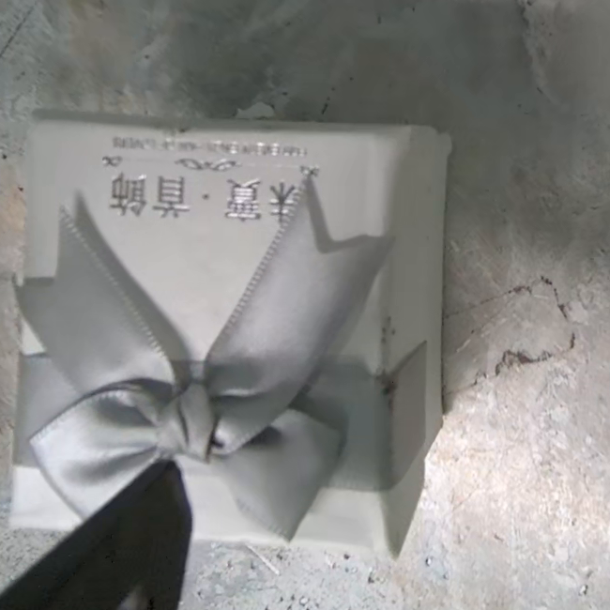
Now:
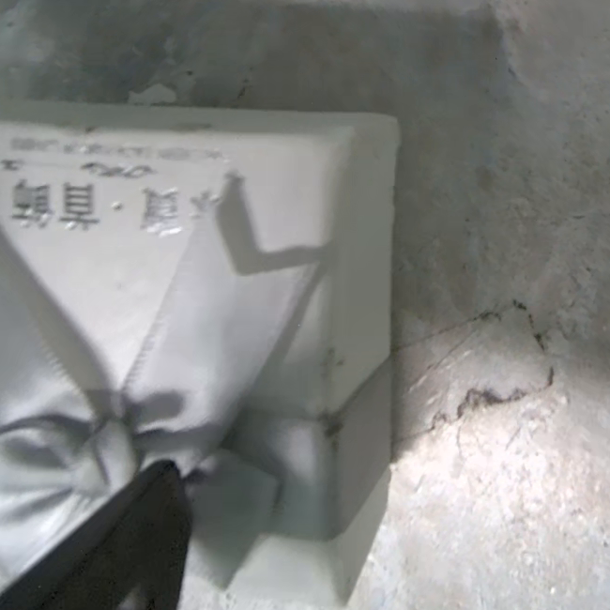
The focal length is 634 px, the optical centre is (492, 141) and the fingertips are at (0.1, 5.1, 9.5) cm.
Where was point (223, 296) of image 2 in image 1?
[296, 275]
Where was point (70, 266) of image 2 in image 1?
[161, 249]
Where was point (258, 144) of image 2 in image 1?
[330, 140]
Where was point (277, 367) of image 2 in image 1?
[343, 336]
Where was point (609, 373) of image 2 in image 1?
out of view
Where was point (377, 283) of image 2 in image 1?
[429, 265]
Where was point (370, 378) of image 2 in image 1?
[420, 345]
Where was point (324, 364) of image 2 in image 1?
[382, 332]
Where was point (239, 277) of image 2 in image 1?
[311, 258]
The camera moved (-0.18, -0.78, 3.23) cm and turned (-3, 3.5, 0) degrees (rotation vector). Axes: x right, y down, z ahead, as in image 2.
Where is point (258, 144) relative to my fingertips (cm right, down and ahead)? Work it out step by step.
In image 1: (330, 140)
Lens distortion: small
Corrected for the turn = (330, 140) rotated by (3, -3.5, 0) degrees = (288, 106)
Shift in y = 106 - 144 = -38 px
Pixels from centre = 106 - 141 = -35 px
Depth = (focal length * move down - pixels from centre * move ahead) / shift = (634 * (-0.78) - (-35) * 3.23) / (-38) = (-494.52 - (-113.05)) / (-38) = -381.47 / (-38) = 10.0 cm
Right of the camera = (x - centre x) * depth / focal length = (258 - 492) * 10.0 / 634 = -3.7 cm
Down from the camera = (y - centre y) * depth / focal length = (144 - 141) * 10.0 / 634 = 0.0 cm
Offset = (right, down, depth) - fingertips = (-3.7, 0.0, 10.0) - (0.1, 5.1, 9.5) = (-3.8, -5.1, 0.5) cm
Would closing now pinch that exact spot? no
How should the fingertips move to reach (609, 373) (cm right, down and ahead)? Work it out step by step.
In image 1: out of view, so can't triangulate
Depth by eye ≈ 13.7 cm
Right of the camera ≈ 2.5 cm
Down from the camera ≈ 4.7 cm
Offset = (right, down, depth) - fingertips = (2.5, 4.7, 13.7) - (0.1, 5.1, 9.5) = (2.4, -0.4, 4.2) cm
Would closing now pinch that exact spot? no
